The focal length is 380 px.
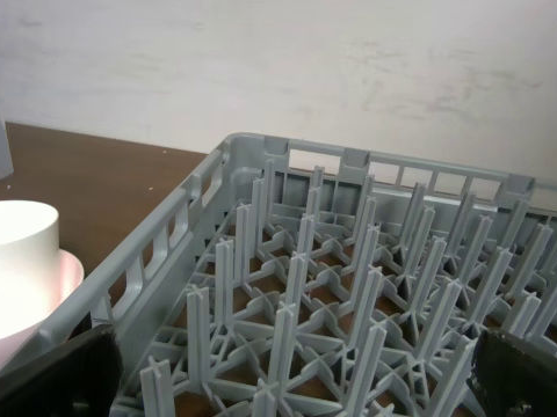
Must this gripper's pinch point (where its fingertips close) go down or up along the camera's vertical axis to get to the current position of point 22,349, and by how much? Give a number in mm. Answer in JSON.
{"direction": "down", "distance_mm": 28}

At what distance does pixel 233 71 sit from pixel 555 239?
487 mm

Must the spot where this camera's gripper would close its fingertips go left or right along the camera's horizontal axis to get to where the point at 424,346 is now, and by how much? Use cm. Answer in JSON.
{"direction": "right", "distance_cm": 10.5}

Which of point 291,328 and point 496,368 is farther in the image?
point 291,328

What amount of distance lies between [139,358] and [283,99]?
1.414 ft

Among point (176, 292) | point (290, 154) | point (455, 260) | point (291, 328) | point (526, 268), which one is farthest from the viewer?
point (290, 154)

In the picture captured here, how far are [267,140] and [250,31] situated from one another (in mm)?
204

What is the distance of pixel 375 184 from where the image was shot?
1.470 ft

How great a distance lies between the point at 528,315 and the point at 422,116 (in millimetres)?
375

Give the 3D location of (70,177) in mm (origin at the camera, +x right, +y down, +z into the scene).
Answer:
(-289, -43, 537)

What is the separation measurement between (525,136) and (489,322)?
33.7cm

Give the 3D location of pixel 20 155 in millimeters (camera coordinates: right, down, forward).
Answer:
(-389, -80, 585)

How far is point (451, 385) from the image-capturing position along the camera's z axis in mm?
217

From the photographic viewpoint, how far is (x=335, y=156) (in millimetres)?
464

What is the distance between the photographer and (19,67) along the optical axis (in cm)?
64.5

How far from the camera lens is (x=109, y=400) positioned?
0.302 feet

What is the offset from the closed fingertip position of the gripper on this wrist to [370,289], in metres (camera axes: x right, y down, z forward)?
(0.060, 0.022, 0.165)

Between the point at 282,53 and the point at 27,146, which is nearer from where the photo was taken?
the point at 282,53

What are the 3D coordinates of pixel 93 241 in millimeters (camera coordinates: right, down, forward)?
(-198, 36, 414)

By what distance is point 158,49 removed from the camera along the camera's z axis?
0.585m

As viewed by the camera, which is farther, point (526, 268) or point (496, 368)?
point (526, 268)

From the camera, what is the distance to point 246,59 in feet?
1.857

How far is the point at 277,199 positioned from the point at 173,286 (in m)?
0.191

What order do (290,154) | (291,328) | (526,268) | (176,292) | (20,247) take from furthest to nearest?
(290,154) → (526,268) → (176,292) → (20,247) → (291,328)

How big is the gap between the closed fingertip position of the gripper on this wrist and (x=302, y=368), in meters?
0.201

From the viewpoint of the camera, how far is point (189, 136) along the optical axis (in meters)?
0.641

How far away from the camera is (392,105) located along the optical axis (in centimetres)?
55.4
